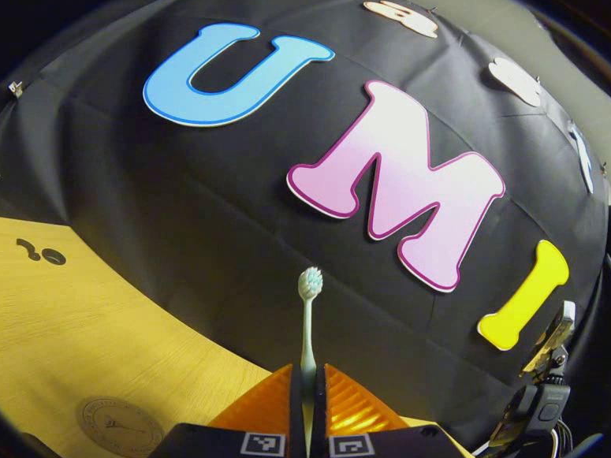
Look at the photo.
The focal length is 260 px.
how far away is the spot at (271,307) from the camera in this shot
(A) 39.1cm (B) 9.4cm (C) 4.6cm (D) 19.2cm
A
Please tell me the depth of the spot at (232,85) as seen from the camera.
(A) 22.3cm (B) 35.8cm
B
For the log: distance between the spot at (330,310) and the spot at (420,100)?
(A) 28.2cm (B) 46.7cm
B
Camera distance of the spot at (95,277)?
(A) 34.5cm (B) 18.0cm
A
distance camera the spot at (334,167)
(A) 52.8cm (B) 26.1cm (C) 37.1cm
C
